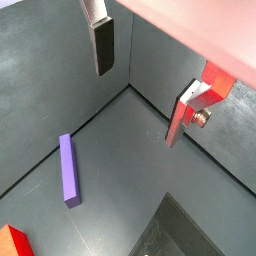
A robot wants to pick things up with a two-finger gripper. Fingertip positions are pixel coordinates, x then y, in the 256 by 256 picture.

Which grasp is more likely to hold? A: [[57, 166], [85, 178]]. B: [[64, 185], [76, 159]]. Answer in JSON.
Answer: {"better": "A", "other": "finger_hits_object"}

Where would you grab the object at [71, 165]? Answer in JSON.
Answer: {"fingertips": [[59, 176], [82, 167]]}

